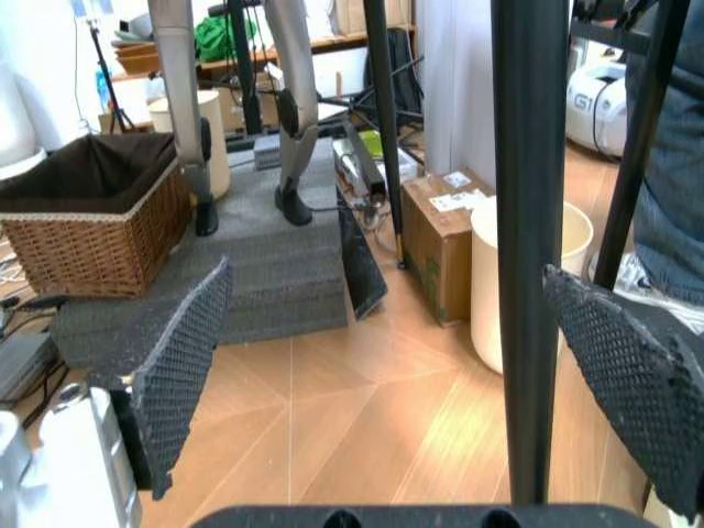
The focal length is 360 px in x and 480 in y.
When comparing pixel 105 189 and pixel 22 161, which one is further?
pixel 22 161

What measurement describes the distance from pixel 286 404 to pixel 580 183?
1.352 metres

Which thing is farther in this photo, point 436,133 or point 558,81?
point 436,133

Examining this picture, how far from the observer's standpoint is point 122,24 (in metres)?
2.006

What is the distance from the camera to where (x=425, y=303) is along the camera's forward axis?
1.017 m

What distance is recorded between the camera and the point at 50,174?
1.015 m

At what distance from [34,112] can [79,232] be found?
83.98 inches

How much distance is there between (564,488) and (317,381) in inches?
20.53

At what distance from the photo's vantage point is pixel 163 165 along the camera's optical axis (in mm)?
1065

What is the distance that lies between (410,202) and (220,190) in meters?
0.772

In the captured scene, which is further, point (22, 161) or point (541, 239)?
point (22, 161)

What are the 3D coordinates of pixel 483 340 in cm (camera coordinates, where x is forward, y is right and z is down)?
(79.9, 30.1, 12.5)

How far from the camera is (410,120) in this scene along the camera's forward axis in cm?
197.1

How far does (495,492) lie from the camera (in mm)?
640

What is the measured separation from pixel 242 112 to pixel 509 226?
75.40 inches

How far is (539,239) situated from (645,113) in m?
0.639

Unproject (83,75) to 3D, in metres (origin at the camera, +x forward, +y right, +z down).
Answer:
(2.308, -1.731, -0.929)

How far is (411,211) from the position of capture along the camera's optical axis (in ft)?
3.387

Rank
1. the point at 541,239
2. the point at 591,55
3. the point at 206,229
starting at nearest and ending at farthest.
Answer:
the point at 541,239
the point at 206,229
the point at 591,55

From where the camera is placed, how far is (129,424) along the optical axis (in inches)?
2.89

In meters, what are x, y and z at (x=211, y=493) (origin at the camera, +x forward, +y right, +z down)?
(0.693, -0.267, 0.332)

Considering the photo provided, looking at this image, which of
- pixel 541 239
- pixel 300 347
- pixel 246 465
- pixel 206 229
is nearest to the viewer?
pixel 541 239

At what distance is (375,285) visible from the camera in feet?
3.318
